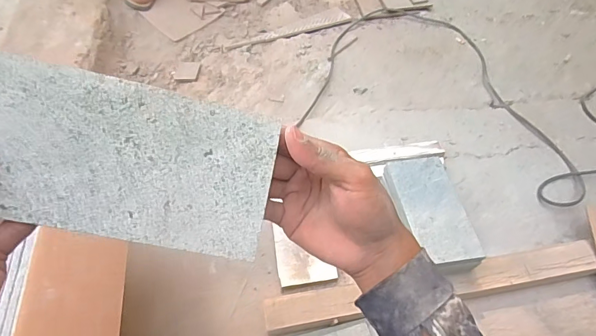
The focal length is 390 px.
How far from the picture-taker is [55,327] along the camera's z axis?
43.9 cm

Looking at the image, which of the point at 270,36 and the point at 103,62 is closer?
the point at 103,62

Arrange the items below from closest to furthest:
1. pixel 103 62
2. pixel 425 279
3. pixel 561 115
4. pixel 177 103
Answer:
pixel 177 103 < pixel 425 279 < pixel 561 115 < pixel 103 62

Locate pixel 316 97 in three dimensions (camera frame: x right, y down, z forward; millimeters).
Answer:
(48, -180, 1003)

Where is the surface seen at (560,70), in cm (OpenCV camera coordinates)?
(69.4, -25.7, 104.0)

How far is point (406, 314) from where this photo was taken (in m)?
0.28

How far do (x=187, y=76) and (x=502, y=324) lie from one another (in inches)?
35.72

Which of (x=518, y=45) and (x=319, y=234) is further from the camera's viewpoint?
(x=518, y=45)

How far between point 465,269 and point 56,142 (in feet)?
1.98

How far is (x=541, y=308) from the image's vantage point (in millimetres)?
660

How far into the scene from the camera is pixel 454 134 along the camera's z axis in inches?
34.02

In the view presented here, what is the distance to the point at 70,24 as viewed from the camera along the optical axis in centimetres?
109.4

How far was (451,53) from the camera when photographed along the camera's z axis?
3.551 ft

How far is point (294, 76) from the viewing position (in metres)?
1.06

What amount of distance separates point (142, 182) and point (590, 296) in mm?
753

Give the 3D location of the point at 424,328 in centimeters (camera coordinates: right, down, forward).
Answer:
(8.9, 11.4, 27.8)

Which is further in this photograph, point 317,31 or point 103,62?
point 317,31

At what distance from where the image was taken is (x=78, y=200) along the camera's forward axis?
0.785 ft

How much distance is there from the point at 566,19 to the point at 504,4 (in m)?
0.18

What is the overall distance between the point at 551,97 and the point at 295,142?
3.117 feet

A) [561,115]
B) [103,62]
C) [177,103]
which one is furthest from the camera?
[103,62]

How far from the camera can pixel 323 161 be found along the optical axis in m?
0.27

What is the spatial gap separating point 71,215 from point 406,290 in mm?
228
